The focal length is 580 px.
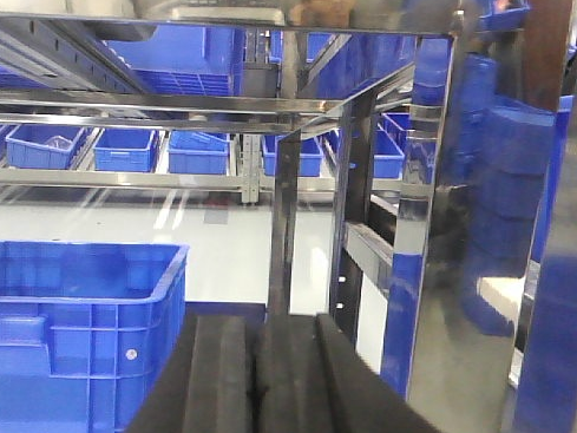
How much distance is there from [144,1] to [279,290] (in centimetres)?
82.4

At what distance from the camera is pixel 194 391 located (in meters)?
0.09

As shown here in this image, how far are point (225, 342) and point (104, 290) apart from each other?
0.91 metres

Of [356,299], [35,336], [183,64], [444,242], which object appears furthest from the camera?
[356,299]

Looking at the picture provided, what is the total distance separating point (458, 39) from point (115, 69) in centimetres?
44.7

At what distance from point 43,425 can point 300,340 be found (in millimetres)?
562

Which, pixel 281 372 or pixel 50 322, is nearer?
pixel 281 372

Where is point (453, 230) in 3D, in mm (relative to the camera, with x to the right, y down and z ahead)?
(63, 5, 226)

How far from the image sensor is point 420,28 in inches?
8.01

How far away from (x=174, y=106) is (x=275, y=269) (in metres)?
0.38

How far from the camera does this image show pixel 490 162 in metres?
0.22

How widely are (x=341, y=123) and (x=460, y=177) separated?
0.68 meters

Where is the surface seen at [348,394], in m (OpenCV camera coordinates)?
(0.009, 0.026, 0.087)

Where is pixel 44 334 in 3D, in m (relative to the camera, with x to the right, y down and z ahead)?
(-0.237, 0.115, 0.560)

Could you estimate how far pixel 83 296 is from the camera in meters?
0.95

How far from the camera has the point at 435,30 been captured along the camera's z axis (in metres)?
0.20

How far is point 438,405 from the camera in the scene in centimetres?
25.5

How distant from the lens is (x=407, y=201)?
244mm

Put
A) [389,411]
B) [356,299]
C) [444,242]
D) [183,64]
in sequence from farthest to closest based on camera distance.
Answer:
[356,299] > [183,64] > [444,242] > [389,411]

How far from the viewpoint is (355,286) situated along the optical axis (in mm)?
891

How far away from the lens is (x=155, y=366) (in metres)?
0.62

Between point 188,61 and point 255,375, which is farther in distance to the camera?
point 188,61

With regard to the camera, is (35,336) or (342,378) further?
(35,336)
